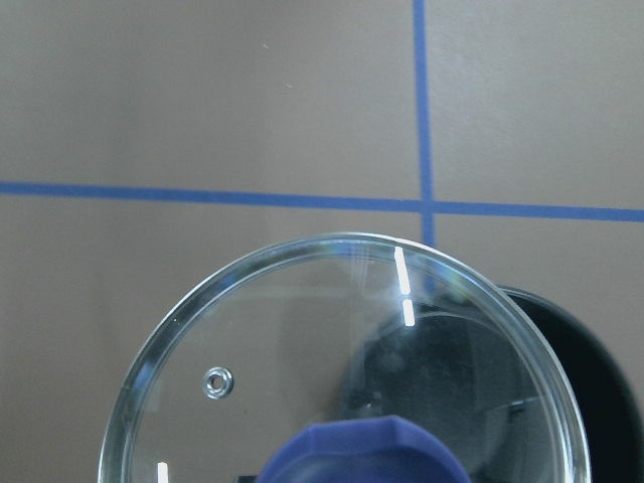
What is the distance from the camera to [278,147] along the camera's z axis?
14.86 inches

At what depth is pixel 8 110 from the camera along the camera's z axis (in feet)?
1.238

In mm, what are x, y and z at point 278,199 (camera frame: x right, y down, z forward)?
(-35, -35, 370)

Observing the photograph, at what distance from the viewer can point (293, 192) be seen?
1.218 feet

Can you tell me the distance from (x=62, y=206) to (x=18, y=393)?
0.142m

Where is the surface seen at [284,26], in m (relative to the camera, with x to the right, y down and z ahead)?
(-0.032, -0.184, 0.397)

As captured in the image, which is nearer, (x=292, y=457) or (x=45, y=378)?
(x=292, y=457)

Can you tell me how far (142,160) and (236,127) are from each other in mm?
80

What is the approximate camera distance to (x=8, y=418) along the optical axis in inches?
13.19

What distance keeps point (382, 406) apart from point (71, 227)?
270 millimetres

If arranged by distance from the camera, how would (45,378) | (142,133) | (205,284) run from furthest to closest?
(142,133) → (45,378) → (205,284)

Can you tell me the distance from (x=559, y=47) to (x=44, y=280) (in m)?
0.461

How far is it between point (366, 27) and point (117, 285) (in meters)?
0.293

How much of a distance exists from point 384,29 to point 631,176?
0.779 feet

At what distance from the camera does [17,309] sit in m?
0.349

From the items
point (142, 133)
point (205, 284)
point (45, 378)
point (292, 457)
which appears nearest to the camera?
point (292, 457)

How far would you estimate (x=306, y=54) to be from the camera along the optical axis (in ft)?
1.287

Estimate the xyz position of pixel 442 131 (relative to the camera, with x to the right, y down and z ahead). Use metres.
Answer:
(0.099, -0.092, 0.383)

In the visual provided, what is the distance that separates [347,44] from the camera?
395 mm

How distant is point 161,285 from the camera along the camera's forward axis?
1.165 ft

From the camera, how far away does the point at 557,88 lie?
393 mm

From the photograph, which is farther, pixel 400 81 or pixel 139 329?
pixel 400 81

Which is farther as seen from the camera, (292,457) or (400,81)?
(400,81)
